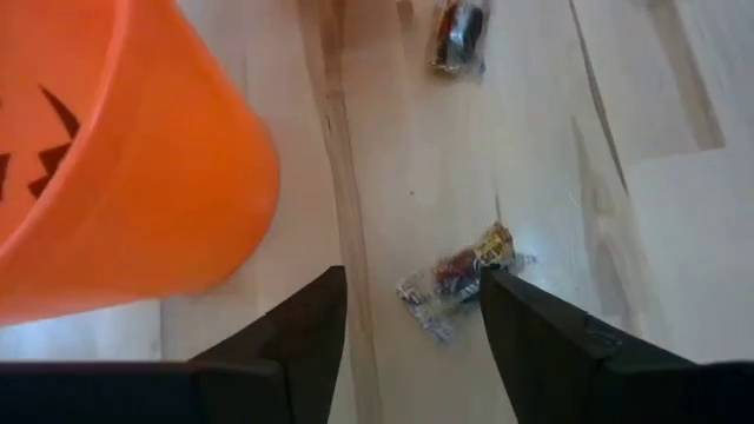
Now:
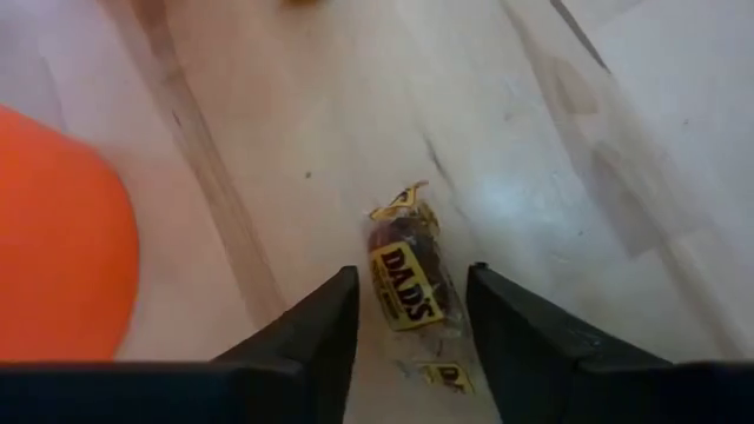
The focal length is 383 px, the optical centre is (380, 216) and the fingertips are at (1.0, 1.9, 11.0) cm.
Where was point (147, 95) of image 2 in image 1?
[312, 101]
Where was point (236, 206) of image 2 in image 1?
[354, 196]
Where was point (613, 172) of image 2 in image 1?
[608, 256]
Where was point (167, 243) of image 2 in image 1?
[298, 203]
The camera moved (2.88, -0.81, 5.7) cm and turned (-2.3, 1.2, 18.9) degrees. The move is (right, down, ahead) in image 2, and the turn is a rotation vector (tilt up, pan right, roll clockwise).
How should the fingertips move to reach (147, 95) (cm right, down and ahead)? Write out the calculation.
Same point in image 1: (312, 101)
Lens distortion: small
Corrected for the turn = (312, 101) rotated by (2.3, -1.2, -18.9) degrees = (266, 114)
Disparity in x = 266 − 147 = 119 px
Pixels from centre = 266 − 380 = -114 px
Depth = (focal length × move right − pixels from centre × move ahead) ÷ disparity = (383 × 2.88 − (-114) × 5.7) ÷ 119 = (1103.04 − (-649.8)) ÷ 119 = 1752.84 ÷ 119 = 14.7 cm
Right of the camera = (x − centre x) × depth ÷ focal length = (147 − 380) × 14.7 ÷ 383 = -8.9 cm
Down from the camera = (y − centre y) × depth ÷ focal length = (95 − 216) × 14.7 ÷ 383 = -4.6 cm
From the fingertips = (right, down, depth) − fingertips = (-8.9, -4.6, 14.7) − (1.0, 1.9, 11.0) = (-9.9, -6.5, 3.7) cm
Would the fingertips close on that exact spot? no
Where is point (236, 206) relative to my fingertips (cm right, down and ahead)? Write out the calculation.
Same point in image 1: (354, 196)
Lens distortion: small
Corrected for the turn = (354, 196) rotated by (2.3, -1.2, -18.9) degrees = (338, 192)
Disparity in x = 338 − 236 = 102 px
Pixels from centre = 338 − 380 = -42 px
Depth = (focal length × move right − pixels from centre × move ahead) ÷ disparity = (383 × 2.88 − (-42) × 5.7) ÷ 102 = (1103.04 − (-239.4)) ÷ 102 = 1342.44 ÷ 102 = 13.2 cm
Right of the camera = (x − centre x) × depth ÷ focal length = (236 − 380) × 13.2 ÷ 383 = -5.0 cm
Down from the camera = (y − centre y) × depth ÷ focal length = (206 − 216) × 13.2 ÷ 383 = -0.3 cm
From the fingertips = (right, down, depth) − fingertips = (-5.0, -0.3, 13.2) − (1.0, 1.9, 11.0) = (-6.0, -2.2, 2.2) cm
Would the fingertips close on that exact spot? no
